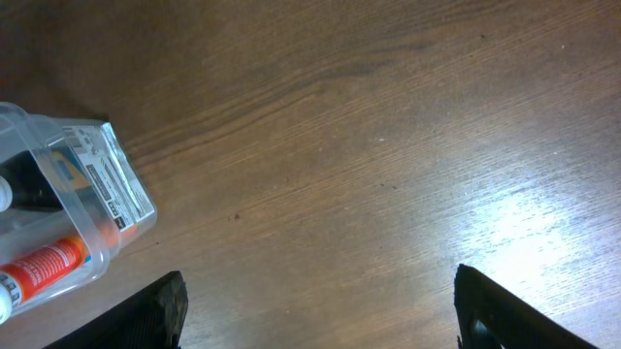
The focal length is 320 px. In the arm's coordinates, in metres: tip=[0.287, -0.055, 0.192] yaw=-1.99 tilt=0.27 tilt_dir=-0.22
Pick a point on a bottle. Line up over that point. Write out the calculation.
Bottle: at (26, 192)
Where the gripper would land: (320, 174)
Offset right in the image ≈ -0.214 m
Offset up in the image ≈ -0.002 m
Image right, in the arm's axes = (cos(yaw), sin(yaw)) = (cos(-1.99), sin(-1.99)) = (-0.407, -0.913)
Image up, in the arm's axes = (-sin(yaw), cos(yaw)) = (0.913, -0.407)
Move = offset right · image right + offset up · image up = -0.214 · (-0.407, -0.913) + (-0.002) · (0.913, -0.407) = (0.085, 0.196) m
Target = tip + move = (0.287, -0.055) + (0.085, 0.196) = (0.372, 0.141) m
Distance to move = √(0.085² + 0.196²) = 0.214 m
Lined up already (within 0.02 m)? 0.214 ≥ 0.02, so no
